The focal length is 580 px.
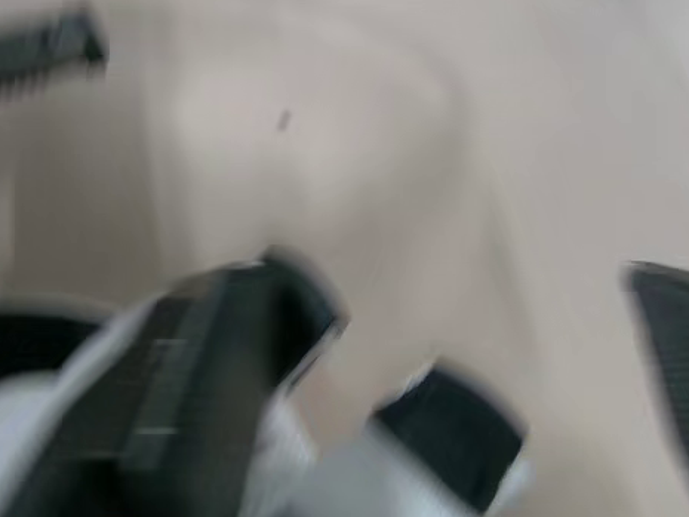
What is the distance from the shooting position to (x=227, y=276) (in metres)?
0.087

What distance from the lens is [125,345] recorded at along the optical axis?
7.0cm

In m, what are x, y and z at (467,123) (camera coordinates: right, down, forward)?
(0.041, -0.045, 0.188)

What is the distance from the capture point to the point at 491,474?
0.317ft

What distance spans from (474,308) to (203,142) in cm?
9.6

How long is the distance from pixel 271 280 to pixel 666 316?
62 millimetres

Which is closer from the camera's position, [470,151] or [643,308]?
[643,308]

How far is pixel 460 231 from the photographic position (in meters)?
0.171

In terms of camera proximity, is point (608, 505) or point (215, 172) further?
point (215, 172)

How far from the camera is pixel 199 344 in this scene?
0.224ft

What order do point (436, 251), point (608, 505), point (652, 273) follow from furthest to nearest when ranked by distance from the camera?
point (436, 251) > point (608, 505) > point (652, 273)

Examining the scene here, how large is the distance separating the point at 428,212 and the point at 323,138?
41 mm

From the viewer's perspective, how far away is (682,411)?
82 millimetres

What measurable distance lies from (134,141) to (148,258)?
4.0 centimetres

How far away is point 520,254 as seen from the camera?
169 mm

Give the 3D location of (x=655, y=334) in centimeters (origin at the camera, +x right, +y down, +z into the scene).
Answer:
(5.0, 1.2, 9.1)

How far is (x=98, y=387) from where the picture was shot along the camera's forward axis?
0.066 metres

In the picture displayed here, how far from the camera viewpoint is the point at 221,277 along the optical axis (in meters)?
0.086

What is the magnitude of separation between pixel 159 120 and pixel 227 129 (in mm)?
21

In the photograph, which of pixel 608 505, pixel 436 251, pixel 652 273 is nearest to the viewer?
pixel 652 273

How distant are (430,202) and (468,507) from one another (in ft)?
0.331

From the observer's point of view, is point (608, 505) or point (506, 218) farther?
point (506, 218)

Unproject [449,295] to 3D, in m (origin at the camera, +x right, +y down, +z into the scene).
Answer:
(0.030, 0.010, 0.162)
